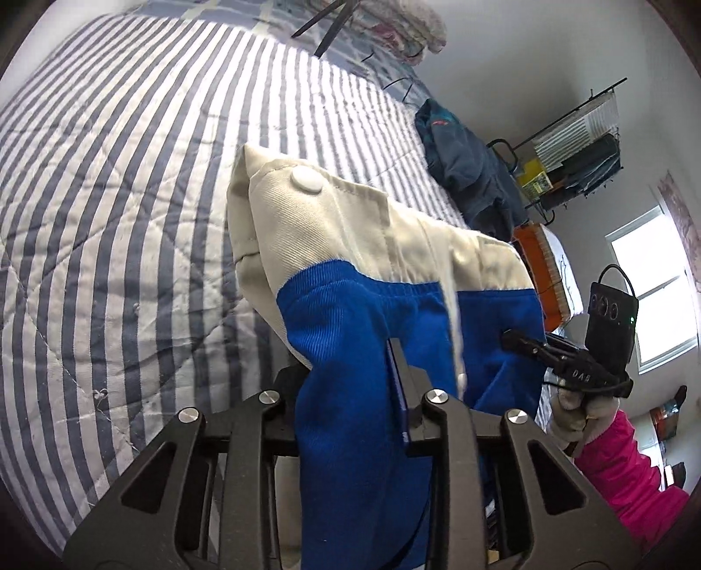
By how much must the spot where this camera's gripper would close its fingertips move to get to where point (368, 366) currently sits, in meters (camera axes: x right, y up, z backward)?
(0.006, 0.004, 0.040)

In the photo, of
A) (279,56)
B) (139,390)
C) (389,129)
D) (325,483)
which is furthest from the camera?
(389,129)

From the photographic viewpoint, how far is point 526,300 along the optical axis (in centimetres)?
21.1

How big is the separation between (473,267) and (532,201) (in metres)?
2.721

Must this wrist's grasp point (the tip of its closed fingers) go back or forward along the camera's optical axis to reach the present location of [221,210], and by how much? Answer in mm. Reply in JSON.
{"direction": "forward", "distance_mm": 45}

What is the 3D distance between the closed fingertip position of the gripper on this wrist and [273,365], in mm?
63

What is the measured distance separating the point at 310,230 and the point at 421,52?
1.271 m

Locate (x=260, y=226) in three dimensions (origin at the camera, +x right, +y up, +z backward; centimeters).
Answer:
(-3.7, 2.1, -10.2)

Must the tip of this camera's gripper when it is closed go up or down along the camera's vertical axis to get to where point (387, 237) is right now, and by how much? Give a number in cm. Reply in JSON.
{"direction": "up", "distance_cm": 5.7}

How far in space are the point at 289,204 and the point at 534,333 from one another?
24.0cm

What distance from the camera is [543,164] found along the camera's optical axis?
5.788 ft

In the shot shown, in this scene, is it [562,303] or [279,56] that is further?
[562,303]

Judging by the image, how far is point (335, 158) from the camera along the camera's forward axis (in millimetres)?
275

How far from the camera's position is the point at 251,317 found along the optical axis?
165 millimetres

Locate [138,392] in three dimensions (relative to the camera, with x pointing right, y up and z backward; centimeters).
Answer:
(-11.8, -6.3, -10.5)

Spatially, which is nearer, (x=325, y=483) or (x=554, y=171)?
(x=325, y=483)

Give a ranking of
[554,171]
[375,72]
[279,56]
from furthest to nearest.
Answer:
[554,171]
[375,72]
[279,56]

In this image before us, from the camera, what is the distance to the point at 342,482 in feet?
0.232

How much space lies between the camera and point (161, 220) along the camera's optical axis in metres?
0.145

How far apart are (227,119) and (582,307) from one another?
272.2 cm

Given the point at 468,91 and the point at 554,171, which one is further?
the point at 554,171

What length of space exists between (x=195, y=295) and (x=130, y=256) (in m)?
0.052

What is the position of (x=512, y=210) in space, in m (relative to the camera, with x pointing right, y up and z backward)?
(0.354, 0.149, -0.509)

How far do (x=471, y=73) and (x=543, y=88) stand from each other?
28.64 inches

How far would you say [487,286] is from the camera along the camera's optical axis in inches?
8.01

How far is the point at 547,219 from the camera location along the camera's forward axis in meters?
2.734

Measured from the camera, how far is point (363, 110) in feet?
1.238
